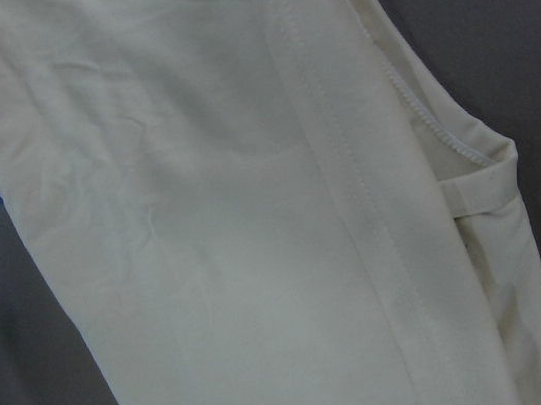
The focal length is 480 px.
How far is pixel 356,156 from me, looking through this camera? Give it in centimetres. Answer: Its depth is about 22.9 cm.
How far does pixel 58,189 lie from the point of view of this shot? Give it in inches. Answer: 12.3 in from the camera.
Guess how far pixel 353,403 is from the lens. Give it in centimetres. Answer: Estimated at 25.4 cm.
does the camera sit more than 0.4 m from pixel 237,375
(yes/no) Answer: No
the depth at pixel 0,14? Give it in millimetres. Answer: Its depth is about 318 mm.
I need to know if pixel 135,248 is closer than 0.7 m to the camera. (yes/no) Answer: Yes
